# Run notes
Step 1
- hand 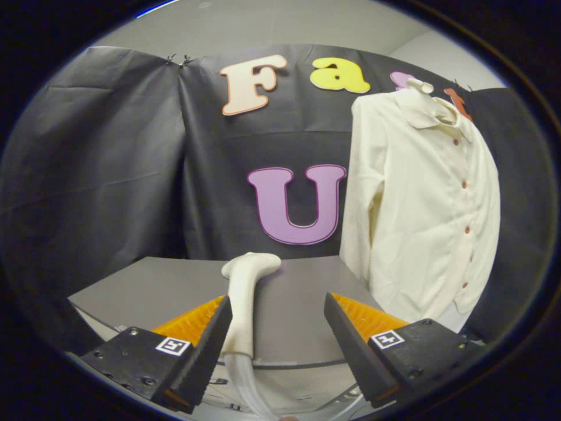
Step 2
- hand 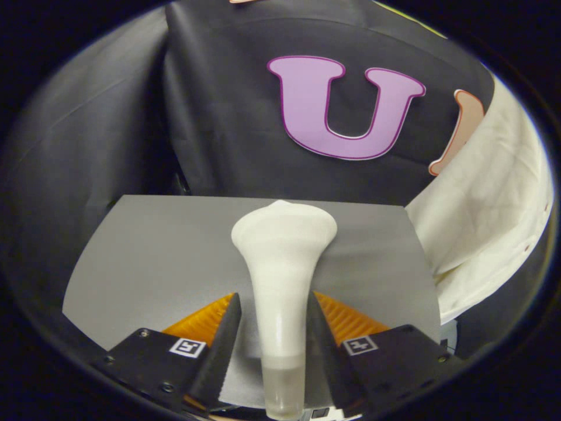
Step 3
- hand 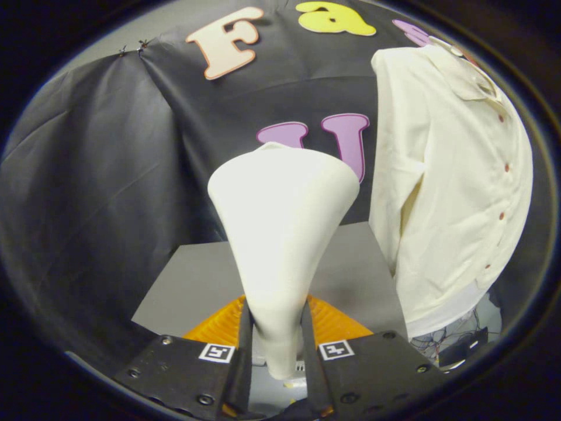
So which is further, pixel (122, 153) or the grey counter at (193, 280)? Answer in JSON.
{"result": "pixel (122, 153)"}
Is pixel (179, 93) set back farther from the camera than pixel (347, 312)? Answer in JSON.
{"result": true}
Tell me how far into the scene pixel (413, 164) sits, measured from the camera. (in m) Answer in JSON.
{"result_m": 0.180}
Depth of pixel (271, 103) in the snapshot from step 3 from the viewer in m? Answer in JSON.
{"result_m": 0.434}
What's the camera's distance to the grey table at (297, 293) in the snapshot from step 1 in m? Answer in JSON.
{"result_m": 0.282}
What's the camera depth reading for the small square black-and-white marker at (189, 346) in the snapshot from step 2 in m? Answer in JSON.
{"result_m": 0.054}
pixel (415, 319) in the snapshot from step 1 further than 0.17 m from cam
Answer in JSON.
{"result": true}
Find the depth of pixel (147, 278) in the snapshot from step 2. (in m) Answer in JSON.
{"result_m": 0.185}
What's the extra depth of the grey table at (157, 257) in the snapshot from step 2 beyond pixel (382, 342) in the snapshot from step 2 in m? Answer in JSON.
{"result_m": 0.154}
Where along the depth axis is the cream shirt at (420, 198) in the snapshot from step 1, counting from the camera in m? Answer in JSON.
{"result_m": 0.292}
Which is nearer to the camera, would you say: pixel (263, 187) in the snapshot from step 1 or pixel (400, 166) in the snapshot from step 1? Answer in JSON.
{"result": "pixel (400, 166) in the snapshot from step 1"}
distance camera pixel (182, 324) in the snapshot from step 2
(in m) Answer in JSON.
{"result_m": 0.081}
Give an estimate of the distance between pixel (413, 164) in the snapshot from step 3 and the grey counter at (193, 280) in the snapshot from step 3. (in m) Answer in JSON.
{"result_m": 0.444}
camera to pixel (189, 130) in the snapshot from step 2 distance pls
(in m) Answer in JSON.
{"result_m": 0.408}
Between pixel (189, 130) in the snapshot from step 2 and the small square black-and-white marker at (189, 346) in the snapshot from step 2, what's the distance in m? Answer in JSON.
{"result_m": 0.502}
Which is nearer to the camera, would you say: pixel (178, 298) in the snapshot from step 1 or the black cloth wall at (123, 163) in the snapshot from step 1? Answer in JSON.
{"result": "pixel (178, 298) in the snapshot from step 1"}
